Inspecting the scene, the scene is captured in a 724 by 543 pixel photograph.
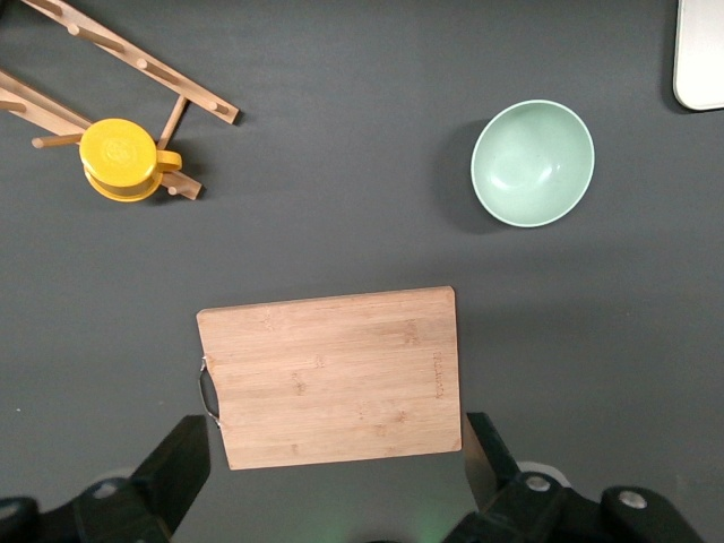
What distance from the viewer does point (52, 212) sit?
1.766ft

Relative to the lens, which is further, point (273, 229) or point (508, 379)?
point (508, 379)

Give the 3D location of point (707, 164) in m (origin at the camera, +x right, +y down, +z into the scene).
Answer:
(0.413, -0.135, 0.525)

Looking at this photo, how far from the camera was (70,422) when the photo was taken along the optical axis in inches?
24.15

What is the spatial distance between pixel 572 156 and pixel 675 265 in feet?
0.701

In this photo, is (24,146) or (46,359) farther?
(46,359)

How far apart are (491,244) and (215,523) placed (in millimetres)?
574

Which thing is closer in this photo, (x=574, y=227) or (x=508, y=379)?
(x=574, y=227)

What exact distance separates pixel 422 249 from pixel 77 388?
50.8cm

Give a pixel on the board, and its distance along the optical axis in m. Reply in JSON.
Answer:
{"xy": [335, 378], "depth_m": 0.581}

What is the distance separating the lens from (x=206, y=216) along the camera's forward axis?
0.540 m

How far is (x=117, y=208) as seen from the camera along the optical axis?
0.538 meters

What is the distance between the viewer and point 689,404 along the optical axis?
60.6cm

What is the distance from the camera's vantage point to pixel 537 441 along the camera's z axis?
2.036 ft

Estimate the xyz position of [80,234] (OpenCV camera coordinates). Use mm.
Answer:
(-357, -52, 546)

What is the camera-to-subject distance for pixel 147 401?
60.5 cm

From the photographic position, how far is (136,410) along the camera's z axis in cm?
60.9

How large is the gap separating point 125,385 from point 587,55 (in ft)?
2.349
